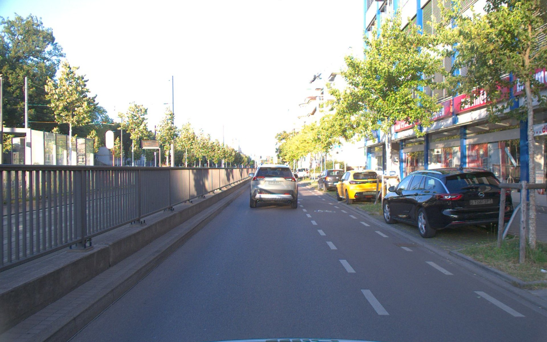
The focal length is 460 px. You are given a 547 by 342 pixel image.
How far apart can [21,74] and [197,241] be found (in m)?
64.8

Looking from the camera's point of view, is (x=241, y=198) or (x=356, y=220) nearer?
(x=356, y=220)

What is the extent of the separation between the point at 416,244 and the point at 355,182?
1041cm

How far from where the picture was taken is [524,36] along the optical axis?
7.30m

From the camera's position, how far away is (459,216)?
30.7 feet

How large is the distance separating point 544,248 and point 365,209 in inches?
375

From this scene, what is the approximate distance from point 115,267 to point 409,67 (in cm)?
1233

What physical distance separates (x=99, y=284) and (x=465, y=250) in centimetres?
632

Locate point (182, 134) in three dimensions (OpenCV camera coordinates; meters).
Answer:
(-10.63, -3.51, 51.00)

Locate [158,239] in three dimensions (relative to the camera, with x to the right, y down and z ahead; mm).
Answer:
(-2238, 1267, 8625)

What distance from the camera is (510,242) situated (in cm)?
787

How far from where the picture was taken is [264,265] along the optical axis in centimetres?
733

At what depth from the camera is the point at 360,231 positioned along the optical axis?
11586mm

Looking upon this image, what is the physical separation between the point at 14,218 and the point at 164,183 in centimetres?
589

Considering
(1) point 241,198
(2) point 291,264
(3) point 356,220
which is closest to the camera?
(2) point 291,264

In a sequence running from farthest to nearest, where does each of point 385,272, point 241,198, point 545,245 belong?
point 241,198
point 545,245
point 385,272

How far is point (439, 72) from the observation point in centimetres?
1602

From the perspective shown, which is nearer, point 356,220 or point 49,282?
point 49,282

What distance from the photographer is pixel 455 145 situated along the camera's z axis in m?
22.1

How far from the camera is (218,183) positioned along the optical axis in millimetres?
19946

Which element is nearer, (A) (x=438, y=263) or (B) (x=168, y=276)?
(B) (x=168, y=276)

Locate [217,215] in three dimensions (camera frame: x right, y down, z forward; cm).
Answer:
(-190, 142, 1453)

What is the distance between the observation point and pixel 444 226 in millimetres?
10340
